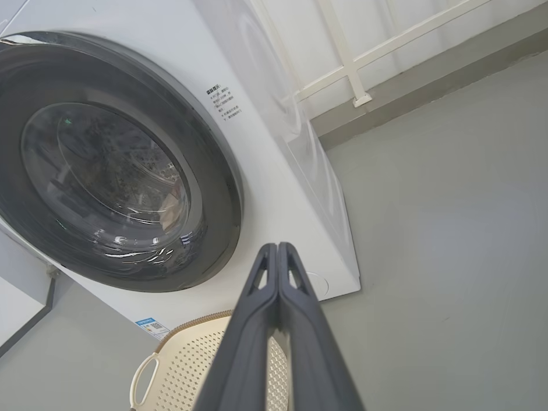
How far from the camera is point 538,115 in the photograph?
705 mm

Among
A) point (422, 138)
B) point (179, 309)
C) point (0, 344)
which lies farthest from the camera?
point (0, 344)

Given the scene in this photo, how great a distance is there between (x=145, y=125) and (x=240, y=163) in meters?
0.137

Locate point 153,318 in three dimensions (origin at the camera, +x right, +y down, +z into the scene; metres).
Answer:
(-0.296, 0.278, 0.685)

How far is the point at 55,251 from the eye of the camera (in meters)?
0.521

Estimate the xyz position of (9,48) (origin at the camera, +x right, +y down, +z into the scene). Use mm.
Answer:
(-311, -185, 309)

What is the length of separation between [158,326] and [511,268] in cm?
75.4

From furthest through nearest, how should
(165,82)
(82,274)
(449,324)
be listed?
(82,274)
(449,324)
(165,82)

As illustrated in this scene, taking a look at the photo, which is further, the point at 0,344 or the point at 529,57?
the point at 0,344

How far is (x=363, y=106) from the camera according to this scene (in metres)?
1.076

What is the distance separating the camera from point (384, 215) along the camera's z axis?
2.361 ft

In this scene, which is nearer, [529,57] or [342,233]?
[342,233]

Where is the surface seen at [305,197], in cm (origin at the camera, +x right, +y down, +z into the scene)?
(4.9, -1.2, 44.0)

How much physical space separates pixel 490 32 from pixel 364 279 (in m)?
1.074

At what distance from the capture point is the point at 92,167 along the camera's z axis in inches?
19.88

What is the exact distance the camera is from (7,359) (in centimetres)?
121.9

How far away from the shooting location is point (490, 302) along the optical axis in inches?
17.67

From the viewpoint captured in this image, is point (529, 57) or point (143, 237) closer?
point (143, 237)

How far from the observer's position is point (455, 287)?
1.623 feet

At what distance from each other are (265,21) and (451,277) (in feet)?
3.204

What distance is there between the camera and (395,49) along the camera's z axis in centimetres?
100.2

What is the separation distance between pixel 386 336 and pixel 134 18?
59.5cm

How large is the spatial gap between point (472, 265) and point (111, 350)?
3.333ft
